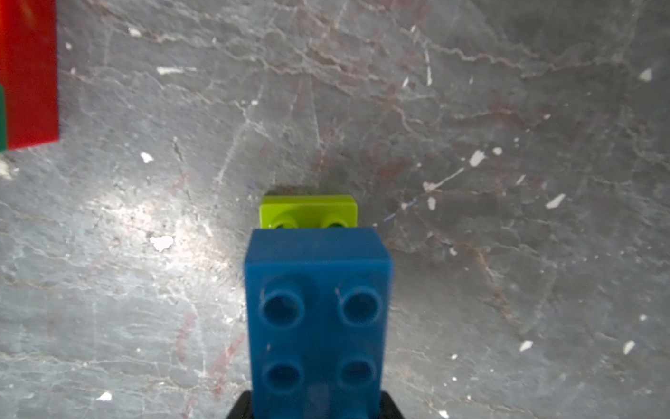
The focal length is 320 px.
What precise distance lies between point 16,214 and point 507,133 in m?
0.166

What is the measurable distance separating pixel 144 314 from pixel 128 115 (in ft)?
0.221

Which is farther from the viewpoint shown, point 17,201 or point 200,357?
point 200,357

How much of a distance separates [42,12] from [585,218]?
7.33 inches

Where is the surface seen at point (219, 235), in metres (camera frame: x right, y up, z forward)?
(-0.041, -0.009, 0.111)

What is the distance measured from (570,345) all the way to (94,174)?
201mm

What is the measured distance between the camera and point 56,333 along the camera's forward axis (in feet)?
0.374

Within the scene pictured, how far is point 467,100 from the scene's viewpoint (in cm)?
10.8

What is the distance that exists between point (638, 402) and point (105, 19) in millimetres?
268

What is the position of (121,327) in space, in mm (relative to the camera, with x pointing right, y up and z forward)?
(-82, -42, 117)

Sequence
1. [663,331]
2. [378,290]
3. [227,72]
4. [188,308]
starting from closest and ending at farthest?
1. [378,290]
2. [227,72]
3. [188,308]
4. [663,331]

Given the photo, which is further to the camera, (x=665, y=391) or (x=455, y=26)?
(x=665, y=391)

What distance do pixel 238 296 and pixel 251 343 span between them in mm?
55

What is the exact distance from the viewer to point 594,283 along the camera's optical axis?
137 mm

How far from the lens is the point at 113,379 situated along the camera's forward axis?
12.3 cm

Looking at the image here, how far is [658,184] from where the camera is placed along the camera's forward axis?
127 mm

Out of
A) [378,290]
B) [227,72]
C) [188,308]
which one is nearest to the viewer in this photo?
[378,290]

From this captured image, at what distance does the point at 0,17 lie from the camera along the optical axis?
0.071 metres

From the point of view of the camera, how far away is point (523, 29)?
0.341 ft

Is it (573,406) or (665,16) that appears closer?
(665,16)

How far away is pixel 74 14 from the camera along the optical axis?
0.286 feet

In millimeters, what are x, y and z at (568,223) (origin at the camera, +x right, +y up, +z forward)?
(90, -5, 127)

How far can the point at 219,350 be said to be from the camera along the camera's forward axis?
0.125 metres
